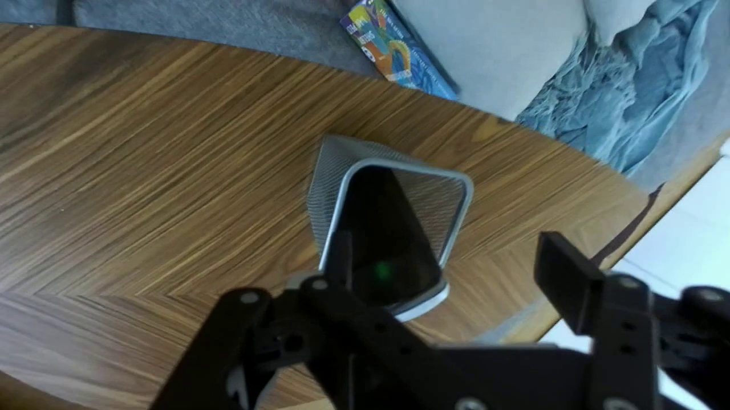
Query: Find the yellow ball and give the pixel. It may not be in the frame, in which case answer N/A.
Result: N/A
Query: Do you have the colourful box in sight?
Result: Yes.
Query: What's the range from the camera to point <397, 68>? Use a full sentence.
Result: Point <397, 68> appears at a camera distance of 78.5 centimeters.
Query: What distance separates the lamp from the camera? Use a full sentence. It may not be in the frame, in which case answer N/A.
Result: N/A
